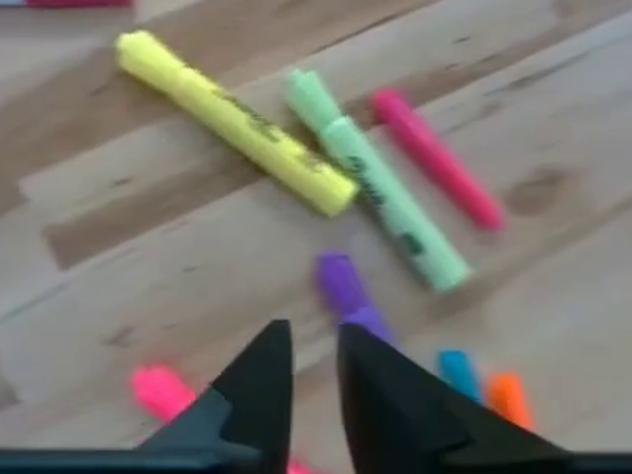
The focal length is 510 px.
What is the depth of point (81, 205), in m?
0.226
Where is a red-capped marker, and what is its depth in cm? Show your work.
Location: (434, 155)
Opposite edges: (376, 93), (499, 228)
Apparent span = sqrt((499 - 376)^2 + (228 - 93)^2) = 183 px
Actual span: about 8.9 cm
Depth = focal length * actual span / apparent span = 510 * 8.9 / 183 = 24.8 cm
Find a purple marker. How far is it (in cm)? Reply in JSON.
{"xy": [339, 281], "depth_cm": 22.9}
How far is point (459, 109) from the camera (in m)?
0.252
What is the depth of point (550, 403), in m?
0.259
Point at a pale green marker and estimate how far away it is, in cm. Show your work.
Location: (431, 249)
Opposite edges: (290, 74), (456, 284)
Apparent span = sqrt((456 - 290)^2 + (284 - 74)^2) = 268 px
Actual span: about 12.1 cm
Depth = focal length * actual span / apparent span = 510 * 12.1 / 268 = 23.0 cm
